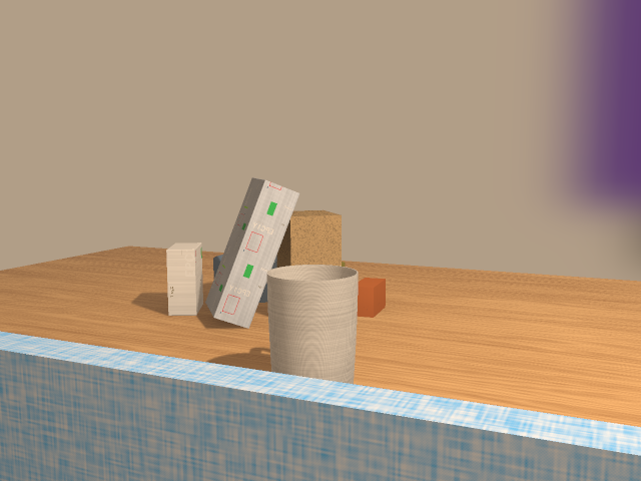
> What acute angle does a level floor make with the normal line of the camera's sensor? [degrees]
8
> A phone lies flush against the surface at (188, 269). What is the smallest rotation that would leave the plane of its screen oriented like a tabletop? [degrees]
90
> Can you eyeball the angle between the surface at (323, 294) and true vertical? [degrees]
1
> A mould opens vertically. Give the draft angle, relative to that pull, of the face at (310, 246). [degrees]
0
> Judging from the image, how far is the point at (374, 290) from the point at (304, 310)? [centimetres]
31
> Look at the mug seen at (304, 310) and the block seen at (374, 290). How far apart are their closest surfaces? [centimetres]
19
